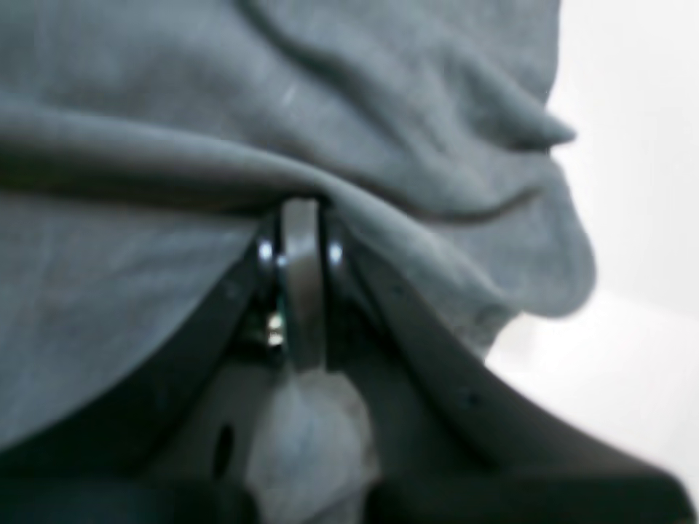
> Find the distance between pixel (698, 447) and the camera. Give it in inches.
7.6 in.
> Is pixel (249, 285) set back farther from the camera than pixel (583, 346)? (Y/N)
N.
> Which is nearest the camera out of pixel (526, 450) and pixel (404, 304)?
Pixel (526, 450).
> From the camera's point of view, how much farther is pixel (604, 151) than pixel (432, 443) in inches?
3.4 in.
